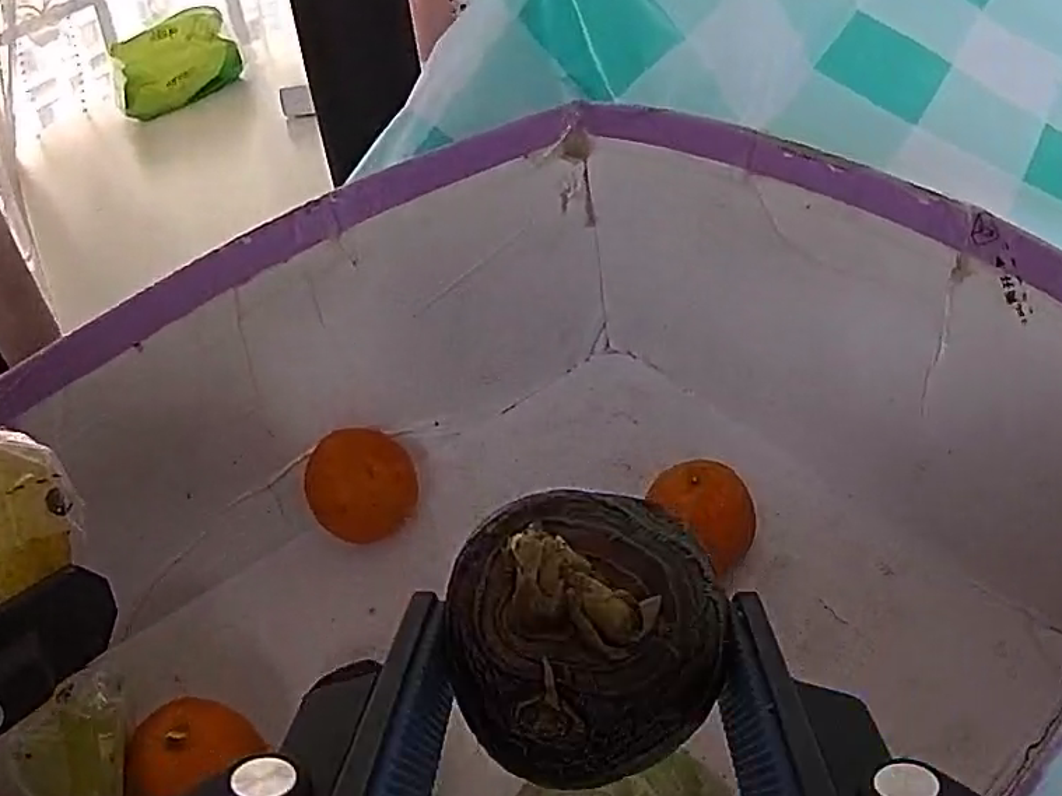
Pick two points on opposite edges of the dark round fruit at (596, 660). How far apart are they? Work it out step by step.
True size ≈ 4.0 cm
Edge pixels: (551, 489), (627, 777)
Size in the image = sqrt((627 - 551)^2 + (777 - 489)^2) = 298 px
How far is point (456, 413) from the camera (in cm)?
35.0
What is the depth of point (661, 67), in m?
0.34
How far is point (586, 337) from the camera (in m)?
0.37
